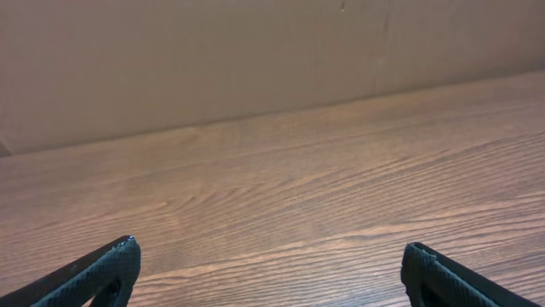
depth at pixel <265, 70>: 57.1 cm
the brown cardboard wall seen at <255, 51> or pixel <102, 194> nearer camera: pixel <102, 194>
sensor-to-pixel <363, 257> distance: 28.3 cm
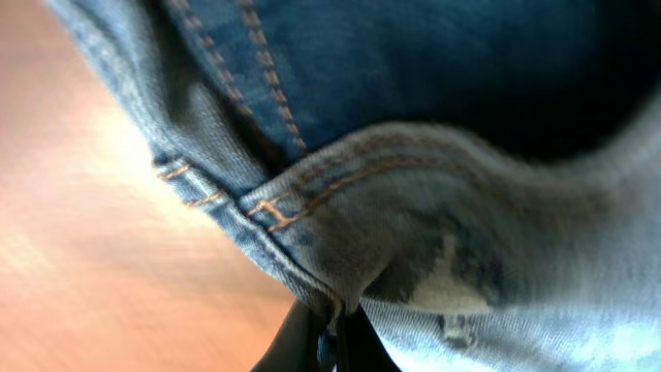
depth at the jeans seen at <413, 62>: 7.3 cm
sensor-to-pixel <75, 230> distance: 9.8 cm
